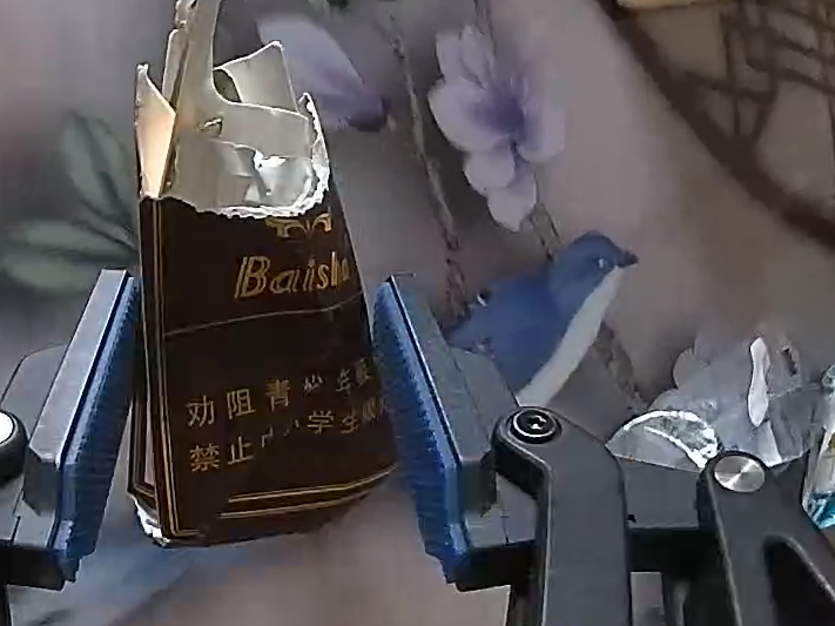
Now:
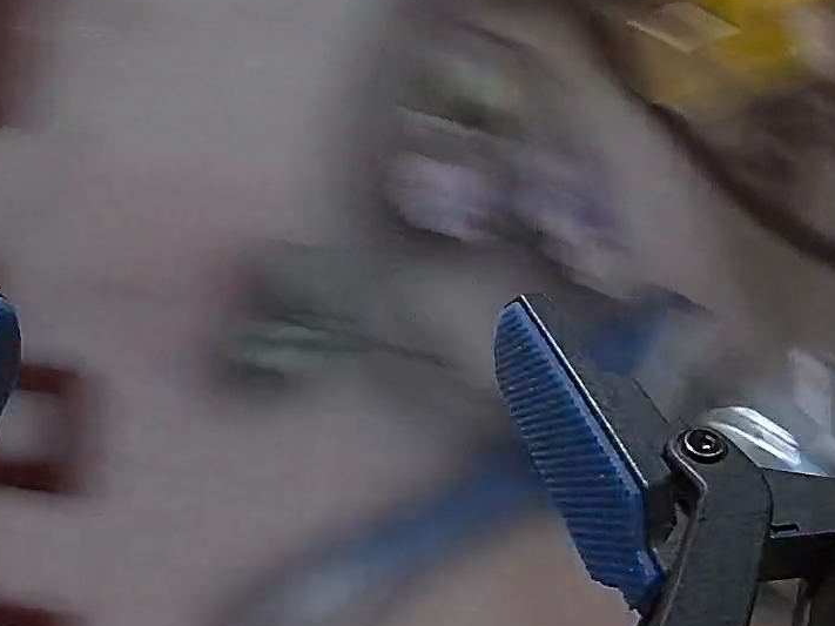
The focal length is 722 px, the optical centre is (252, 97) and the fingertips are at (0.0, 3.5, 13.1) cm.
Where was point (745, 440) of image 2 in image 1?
[653, 432]
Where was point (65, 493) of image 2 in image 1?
out of view
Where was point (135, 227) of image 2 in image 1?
out of view
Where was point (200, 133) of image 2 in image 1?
out of view
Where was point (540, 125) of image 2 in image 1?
out of view
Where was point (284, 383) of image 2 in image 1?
[39, 306]
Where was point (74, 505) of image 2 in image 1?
out of view
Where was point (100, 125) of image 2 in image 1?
out of view
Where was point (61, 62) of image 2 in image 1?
out of view
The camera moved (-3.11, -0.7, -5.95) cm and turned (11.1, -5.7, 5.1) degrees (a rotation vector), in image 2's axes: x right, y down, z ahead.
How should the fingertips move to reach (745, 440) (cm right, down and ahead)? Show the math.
Same point in image 1: (653, 432)
Lens distortion: too large to triangulate
Depth ≈ 19.6 cm
Right of the camera ≈ 18.0 cm
Down from the camera ≈ 12.5 cm
Offset = (right, down, depth) - fingertips = (18.0, 12.5, 19.6) - (0.0, 3.5, 13.1) = (18.0, 9.0, 6.5) cm
Between the fingers? no
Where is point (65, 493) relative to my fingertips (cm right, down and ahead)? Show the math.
Same point in image 1: out of view, so can't triangulate
Depth ≈ 16.9 cm
Right of the camera ≈ -5.1 cm
Down from the camera ≈ 10.7 cm
Offset = (right, down, depth) - fingertips = (-5.1, 10.7, 16.9) - (0.0, 3.5, 13.1) = (-5.1, 7.2, 3.8) cm
Between the fingers? no
